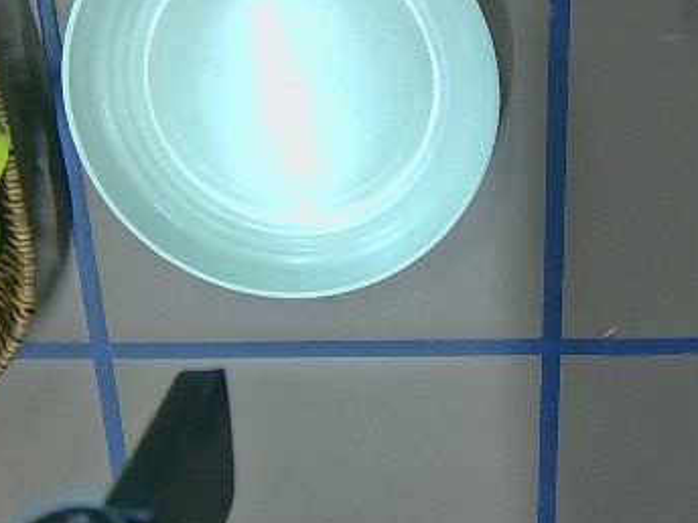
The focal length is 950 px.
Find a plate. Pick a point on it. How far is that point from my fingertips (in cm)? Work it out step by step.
Where the fingertips would meet: pixel (514, 385), depth: about 15.9 cm
Plate: pixel (278, 67), depth: about 44.0 cm
Ahead = object depth - fingertip depth = 44.0 - 15.9 = 28.1 cm
Right of the fingertips: about -8.9 cm
Down from the fingertips: about -7.9 cm
Straight-line distance = sqrt(ahead^2 + right^2 + down^2) = sqrt(28.1^2 + (-8.9)^2 + (-7.9)^2) = 30.5 cm
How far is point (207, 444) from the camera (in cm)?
13.1
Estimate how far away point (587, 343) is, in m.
0.496
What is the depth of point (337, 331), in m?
0.495
